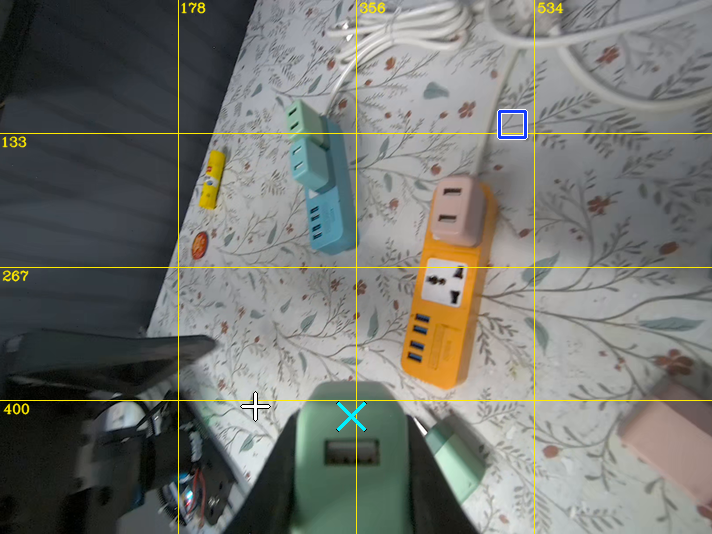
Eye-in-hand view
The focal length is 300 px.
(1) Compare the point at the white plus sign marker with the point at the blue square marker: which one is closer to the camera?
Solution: I'd say the point at the blue square marker.
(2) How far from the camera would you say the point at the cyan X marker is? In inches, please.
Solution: It's about 2.7 inches away.
